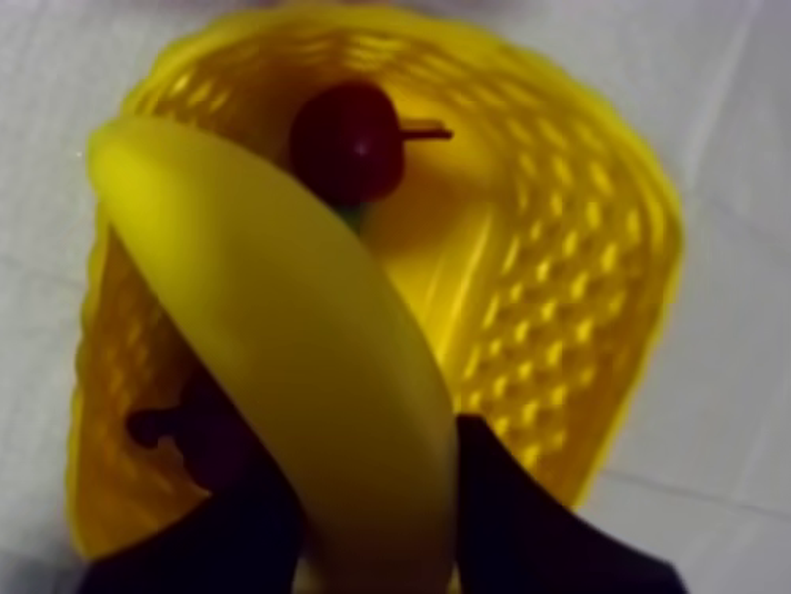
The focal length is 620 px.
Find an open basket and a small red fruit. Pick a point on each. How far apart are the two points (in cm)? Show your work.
Open basket: pixel (614, 237), depth ≈ 21.5 cm
Small red fruit: pixel (343, 141), depth ≈ 21.1 cm
Offset across the image ≈ 10.4 cm
Depth offset = 21.5 − 21.1 = 0.4 cm
Total distance = √(offset across the image² + depth offset²) = √(10.4² + 0.4²) = 10.4 cm
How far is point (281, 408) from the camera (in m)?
0.092
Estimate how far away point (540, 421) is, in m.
0.243
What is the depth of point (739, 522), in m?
0.401
